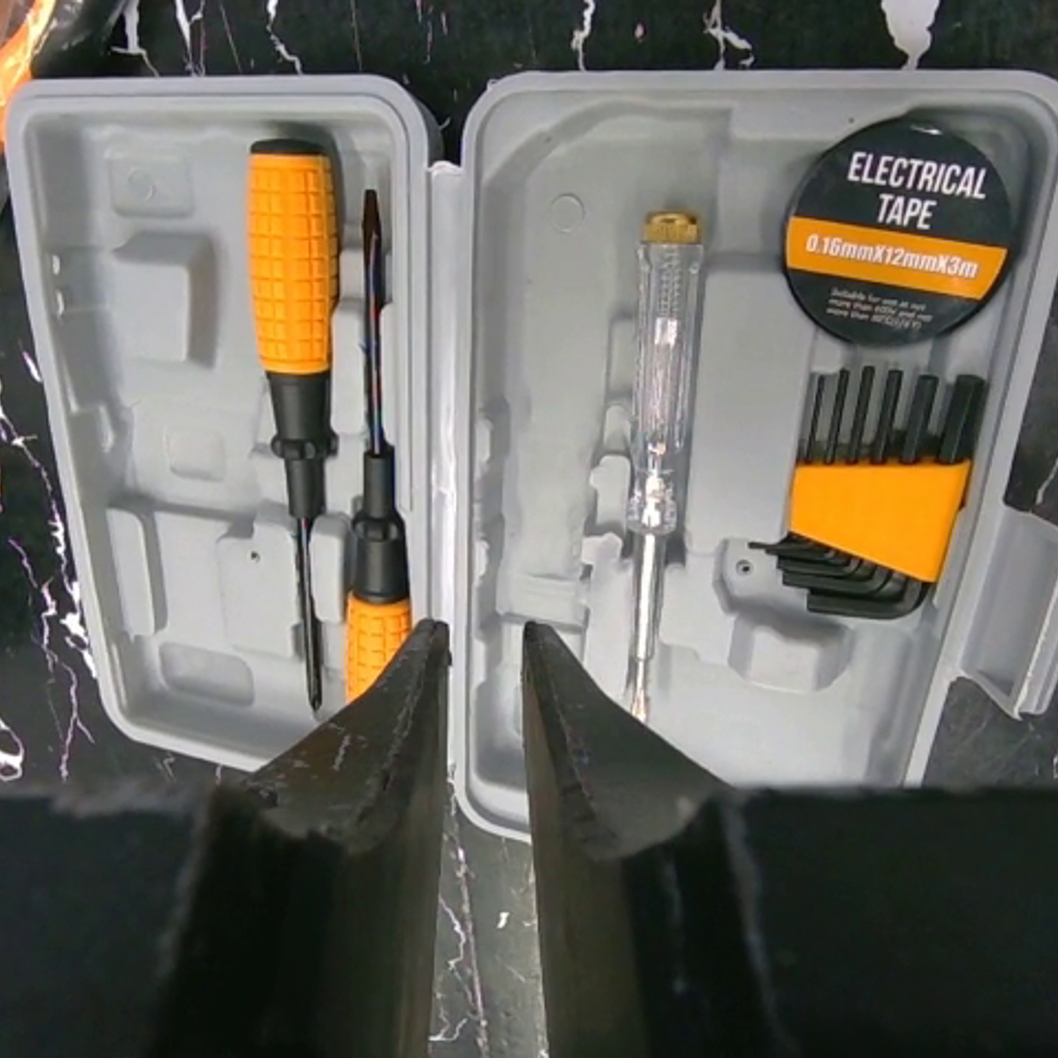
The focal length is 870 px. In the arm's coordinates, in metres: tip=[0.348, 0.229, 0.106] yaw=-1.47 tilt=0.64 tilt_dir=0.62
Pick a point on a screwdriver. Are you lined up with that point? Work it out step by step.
Screwdriver: pixel (292, 175)
Where the gripper would land if it went straight down: (599, 518)
Error right in the image ≈ -0.073 m
Error up in the image ≈ 0.084 m
Image right, in the arm's axes = (cos(yaw), sin(yaw)) = (cos(-1.47), sin(-1.47)) = (0.101, -0.995)
Image up, in the arm's axes = (-sin(yaw), cos(yaw)) = (0.995, 0.101)
Move = error right × image right + error up × image up = -0.073 × (0.101, -0.995) + 0.084 × (0.995, 0.101) = (0.076, 0.081) m
New position = tip + move = (0.348, 0.229) + (0.076, 0.081) = (0.424, 0.310) m
Length of the move = √(0.076² + 0.081²) = 0.111 m
Lined up (within 0.02 m)? 0.111 ≥ 0.02, so no
